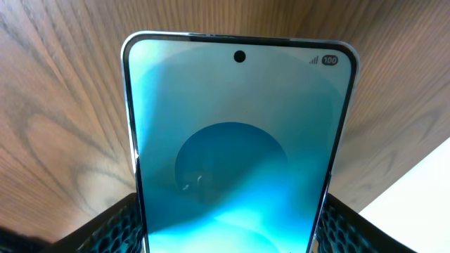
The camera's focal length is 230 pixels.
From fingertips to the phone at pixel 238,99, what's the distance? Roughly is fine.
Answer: Approximately 5 centimetres
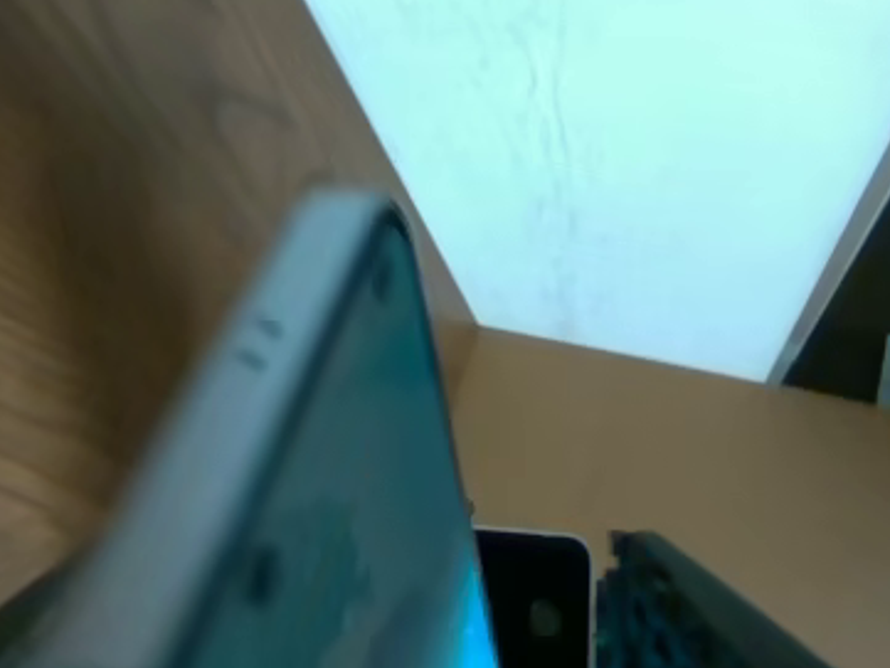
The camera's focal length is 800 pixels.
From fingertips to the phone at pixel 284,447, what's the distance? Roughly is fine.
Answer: Approximately 6 centimetres
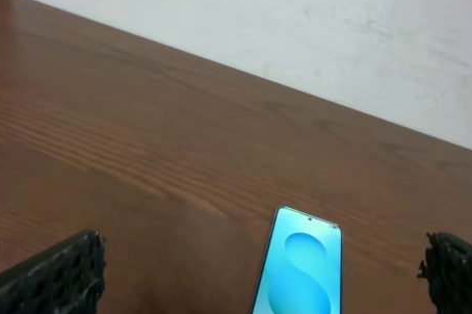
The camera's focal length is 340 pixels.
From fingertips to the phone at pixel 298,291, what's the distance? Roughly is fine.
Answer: Approximately 20 centimetres
